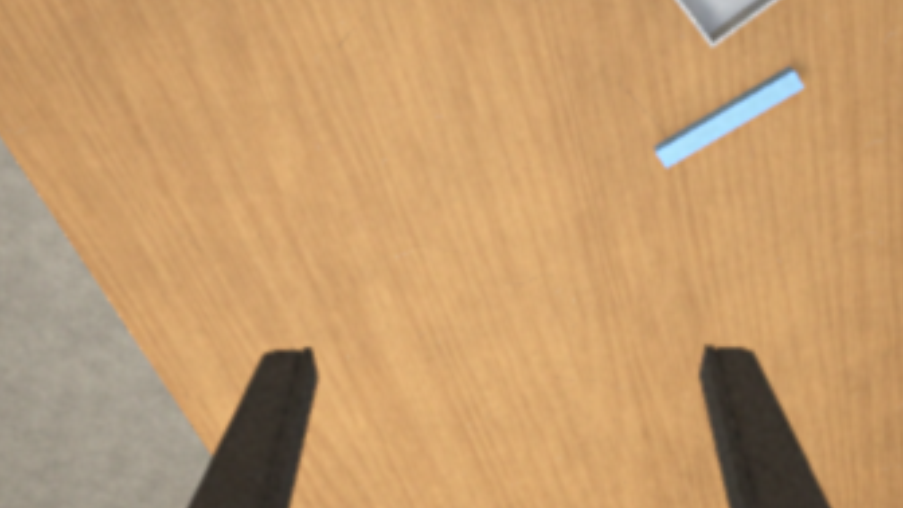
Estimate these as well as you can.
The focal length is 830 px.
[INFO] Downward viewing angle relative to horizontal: 54 degrees
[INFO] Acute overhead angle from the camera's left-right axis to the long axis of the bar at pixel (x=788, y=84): 37 degrees
